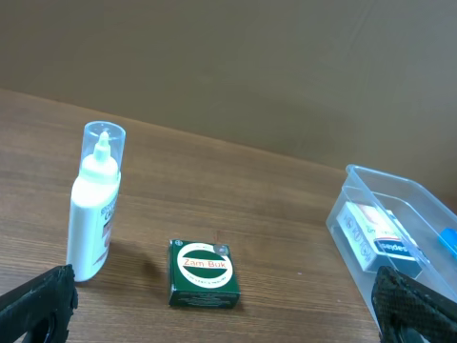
sideways offset the green ointment box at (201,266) vs gripper
Give it in centimeters. Use a full sentence.
Laterally, the green ointment box lies away from the gripper tips by 2.4 centimetres to the left.
How far does the hand need to go straight ahead to be even with the green ointment box, in centimeters? Use a full sentence.
The green ointment box lies ahead of the gripper tips, along the gripper axis, by 15.4 centimetres.
